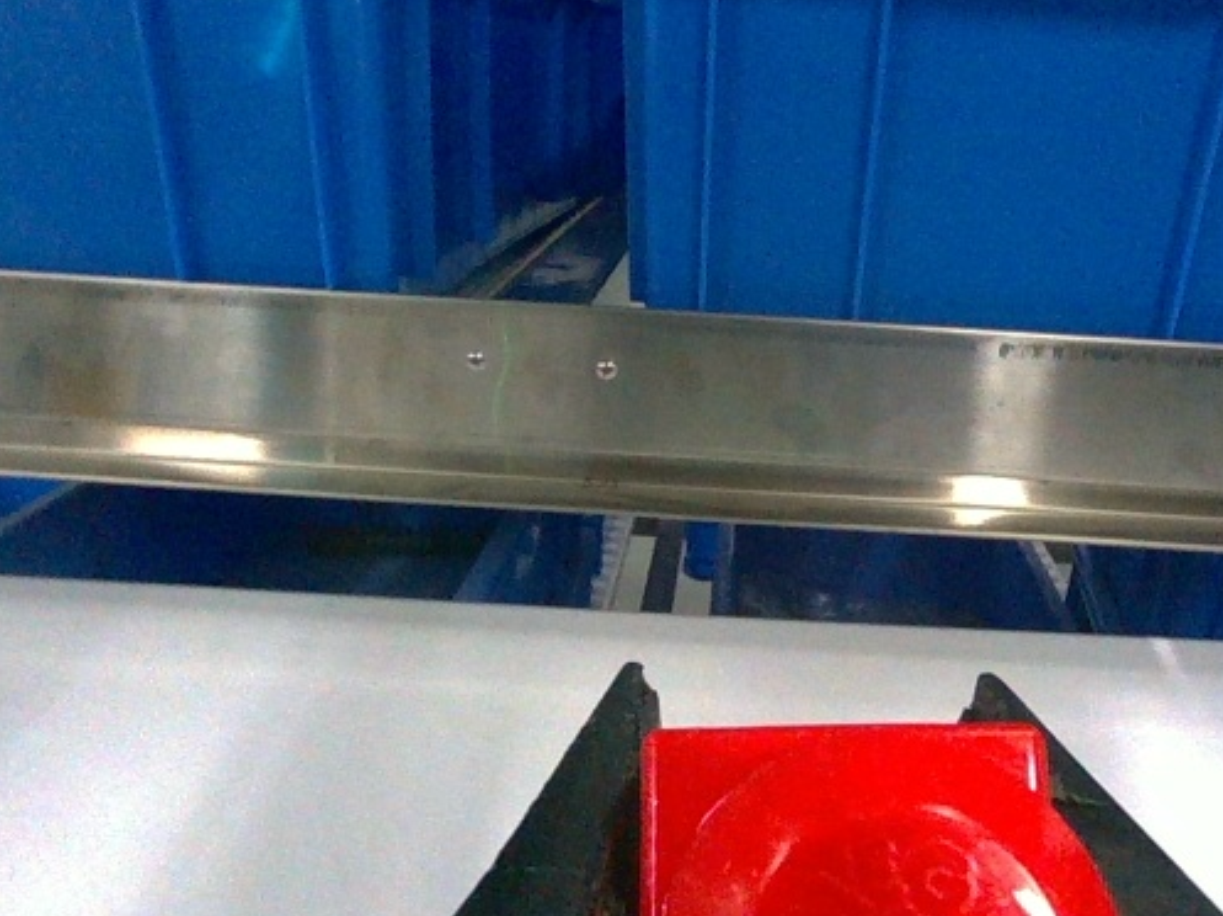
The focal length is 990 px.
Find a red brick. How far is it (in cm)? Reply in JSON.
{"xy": [872, 875], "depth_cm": 6.4}
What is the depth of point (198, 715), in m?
0.45
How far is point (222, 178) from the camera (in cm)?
40.0
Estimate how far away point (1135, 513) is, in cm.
45.4
